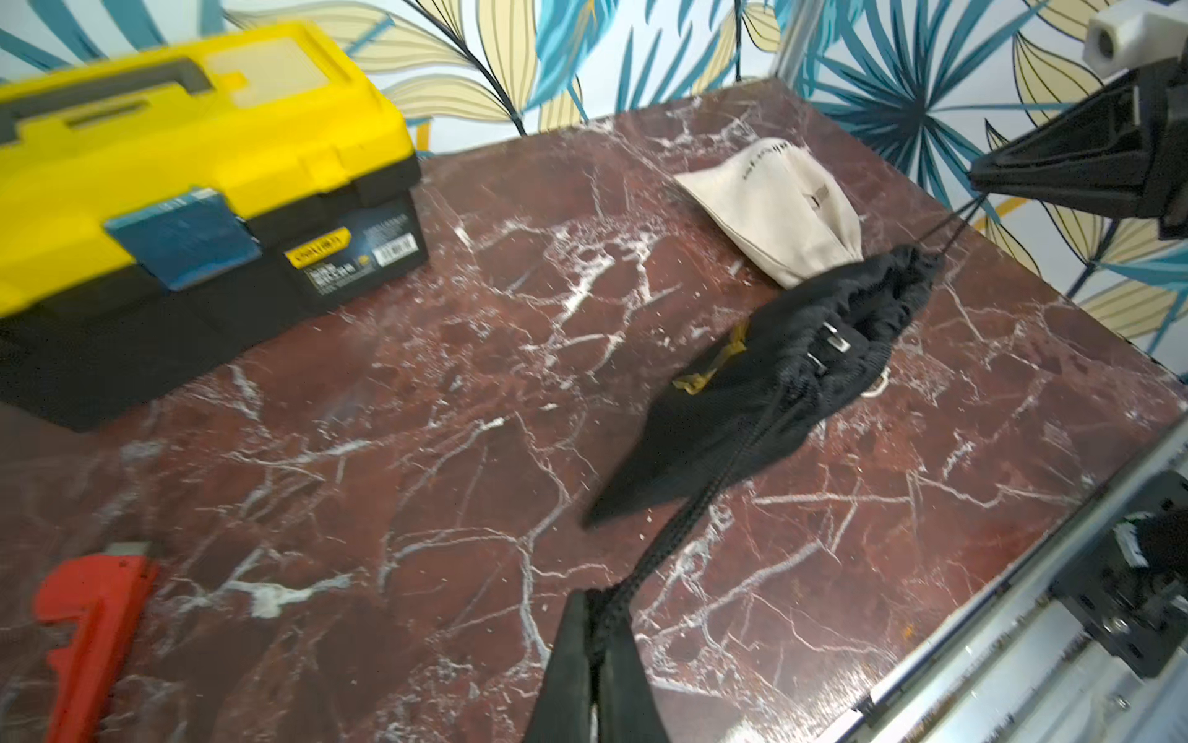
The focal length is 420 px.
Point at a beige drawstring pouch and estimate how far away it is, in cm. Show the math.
Position in the image: (777, 202)
Endpoints: (738, 245), (822, 166)
Apparent size = sqrt((822 - 738)^2 + (245 - 166)^2) = 115 px
Physical size ≈ 13.6 cm
Depth = focal length * physical size / apparent size = 420 * 13.6 / 115 = 49.7 cm
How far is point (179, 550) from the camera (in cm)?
31.7
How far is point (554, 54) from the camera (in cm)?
59.4
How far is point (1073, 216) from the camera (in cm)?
54.5
